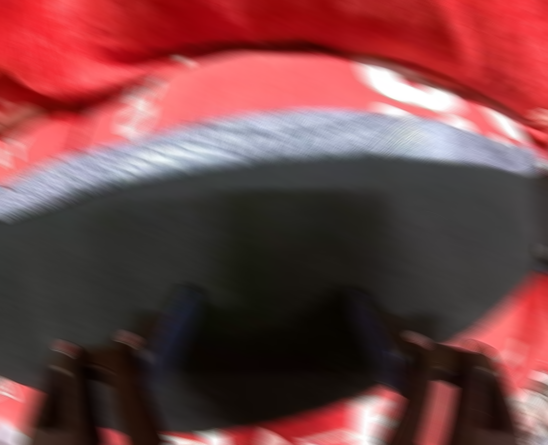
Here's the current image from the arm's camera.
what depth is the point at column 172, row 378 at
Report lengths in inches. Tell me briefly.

3.6 inches from the camera.

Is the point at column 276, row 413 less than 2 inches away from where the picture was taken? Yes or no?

No.

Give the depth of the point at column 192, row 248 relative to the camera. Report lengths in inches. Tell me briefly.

It's 4.3 inches away.

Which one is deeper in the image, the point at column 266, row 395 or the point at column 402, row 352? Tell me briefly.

The point at column 266, row 395 is more distant.

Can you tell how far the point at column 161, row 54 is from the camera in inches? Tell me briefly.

Depth: 4.8 inches.

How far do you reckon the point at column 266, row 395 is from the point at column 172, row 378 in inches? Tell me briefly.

~1.9 inches

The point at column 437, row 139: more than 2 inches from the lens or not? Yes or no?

Yes.

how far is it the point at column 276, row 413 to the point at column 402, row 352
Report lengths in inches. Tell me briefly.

It's about 2.9 inches.

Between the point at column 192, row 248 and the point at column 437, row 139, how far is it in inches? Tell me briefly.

6.5 inches or so.

